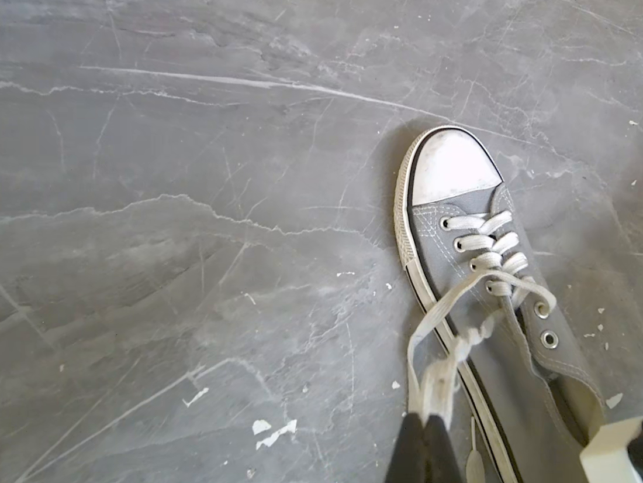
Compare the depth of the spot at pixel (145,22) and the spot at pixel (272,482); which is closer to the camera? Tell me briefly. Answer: The spot at pixel (272,482).
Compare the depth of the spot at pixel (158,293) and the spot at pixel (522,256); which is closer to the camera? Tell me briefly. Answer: The spot at pixel (522,256).
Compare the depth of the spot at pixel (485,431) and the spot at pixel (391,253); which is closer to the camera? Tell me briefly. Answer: The spot at pixel (485,431).
